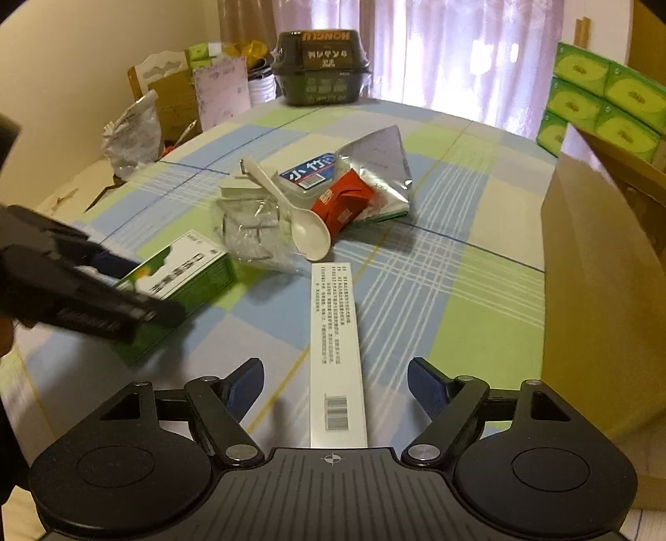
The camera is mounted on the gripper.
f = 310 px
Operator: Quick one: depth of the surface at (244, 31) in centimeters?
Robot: 129.3
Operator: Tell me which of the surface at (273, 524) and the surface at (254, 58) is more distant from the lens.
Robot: surface at (254, 58)
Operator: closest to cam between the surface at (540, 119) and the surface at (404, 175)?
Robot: surface at (404, 175)
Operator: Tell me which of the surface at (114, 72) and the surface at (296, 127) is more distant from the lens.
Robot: surface at (114, 72)
